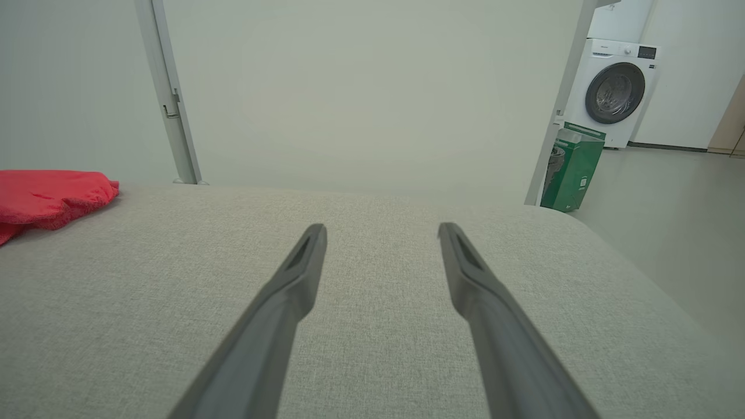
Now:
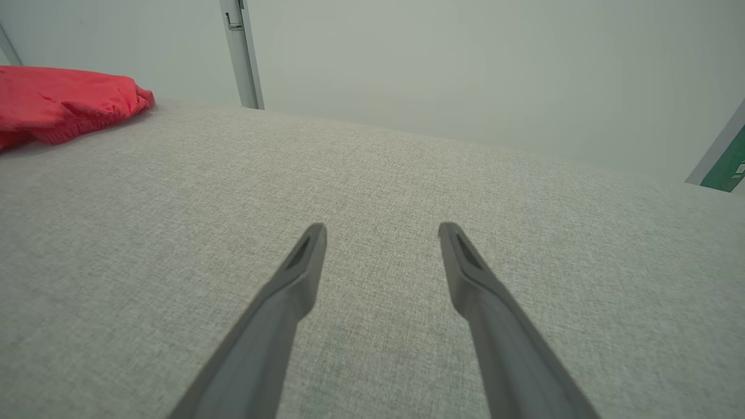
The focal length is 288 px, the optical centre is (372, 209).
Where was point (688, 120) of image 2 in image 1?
[509, 161]
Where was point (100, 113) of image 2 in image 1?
[88, 203]
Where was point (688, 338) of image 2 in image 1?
[445, 278]
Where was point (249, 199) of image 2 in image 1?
[219, 248]
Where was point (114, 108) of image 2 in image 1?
[98, 198]
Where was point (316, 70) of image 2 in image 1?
[247, 146]
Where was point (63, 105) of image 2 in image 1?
[62, 200]
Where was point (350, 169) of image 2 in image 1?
[280, 222]
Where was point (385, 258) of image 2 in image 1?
hidden
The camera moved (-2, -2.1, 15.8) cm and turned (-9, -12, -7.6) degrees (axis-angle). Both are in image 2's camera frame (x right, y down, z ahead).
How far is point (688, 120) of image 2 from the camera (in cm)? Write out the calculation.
In image 1: (509, 161)
Lens distortion: too large to triangulate
Estimated depth ≈ 45.1 cm
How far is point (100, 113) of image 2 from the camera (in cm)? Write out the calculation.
In image 1: (88, 203)
Lens distortion: too large to triangulate
Estimated depth ≈ 27.1 cm
